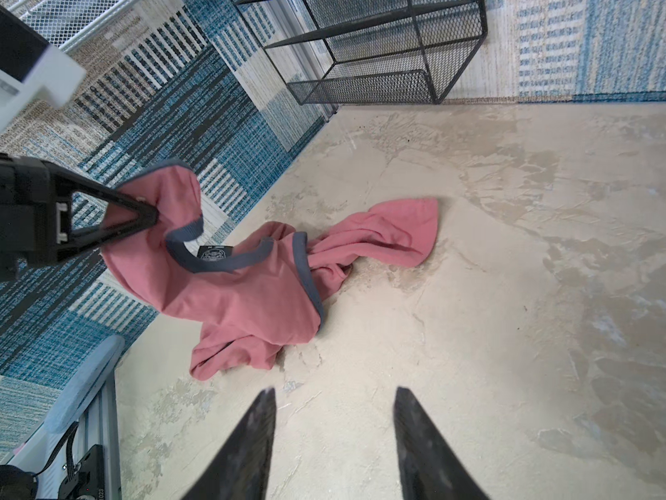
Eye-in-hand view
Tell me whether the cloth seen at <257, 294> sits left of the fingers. Yes.
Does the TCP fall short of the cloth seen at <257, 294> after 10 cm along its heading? Yes.
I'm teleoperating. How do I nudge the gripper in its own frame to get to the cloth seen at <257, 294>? 7.8 cm to the left, 8.6 cm down, 18.0 cm forward.
